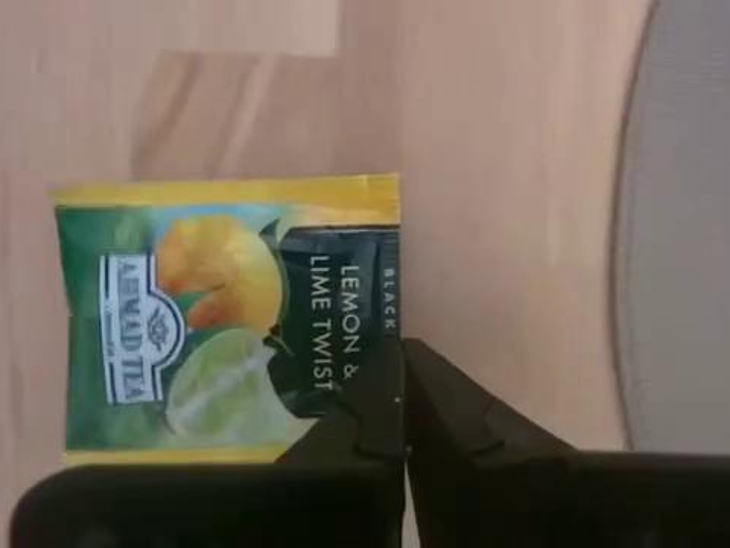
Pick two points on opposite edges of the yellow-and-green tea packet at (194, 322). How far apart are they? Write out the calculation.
Physical span ≈ 6.8 cm
Opposite edges: (71, 326), (397, 316)
Apparent span = √((397 - 71)² + (326 - 316)²) = 326 px
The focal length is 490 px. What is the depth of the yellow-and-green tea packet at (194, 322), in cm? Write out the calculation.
Depth = focal length × physical span / apparent span = 490 × 6.8 / 326 = 10.2 cm
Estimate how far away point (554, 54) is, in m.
0.114
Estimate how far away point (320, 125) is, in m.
0.113
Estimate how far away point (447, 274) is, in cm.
11.3
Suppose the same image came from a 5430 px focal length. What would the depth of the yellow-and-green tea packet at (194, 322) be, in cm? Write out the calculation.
Depth = focal length × physical span / apparent span = 5430 × 6.8 / 326 = 113.3 cm
